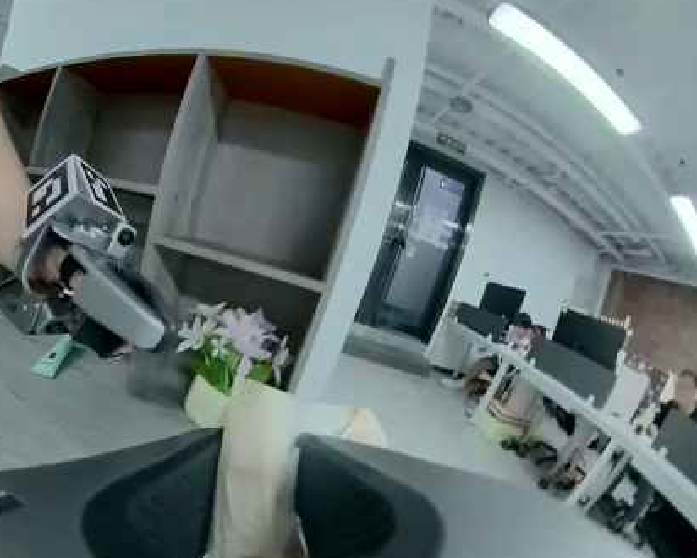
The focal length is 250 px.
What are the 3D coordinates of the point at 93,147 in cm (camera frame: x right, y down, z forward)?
(-51.7, -30.6, 34.1)

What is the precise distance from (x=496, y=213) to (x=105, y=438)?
161.11 inches

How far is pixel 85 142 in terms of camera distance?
32.2 centimetres

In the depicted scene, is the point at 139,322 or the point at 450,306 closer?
the point at 139,322

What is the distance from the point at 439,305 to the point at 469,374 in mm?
955

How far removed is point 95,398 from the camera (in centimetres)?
24.9

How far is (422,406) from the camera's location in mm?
2315

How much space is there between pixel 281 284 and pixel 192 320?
18.4cm

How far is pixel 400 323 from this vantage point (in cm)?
343.0

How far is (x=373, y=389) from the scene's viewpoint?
2320 mm

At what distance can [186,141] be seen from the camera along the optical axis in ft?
0.978

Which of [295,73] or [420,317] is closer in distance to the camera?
[295,73]

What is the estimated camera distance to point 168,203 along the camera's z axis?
29.6 centimetres

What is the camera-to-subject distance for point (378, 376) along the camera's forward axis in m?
2.643

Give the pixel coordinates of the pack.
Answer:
(256,503)

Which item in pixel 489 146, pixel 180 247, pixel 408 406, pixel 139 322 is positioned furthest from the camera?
pixel 489 146

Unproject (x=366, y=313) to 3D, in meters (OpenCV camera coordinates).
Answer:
(0.235, 0.443, 3.341)

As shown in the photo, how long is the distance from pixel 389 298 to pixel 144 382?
3171 millimetres
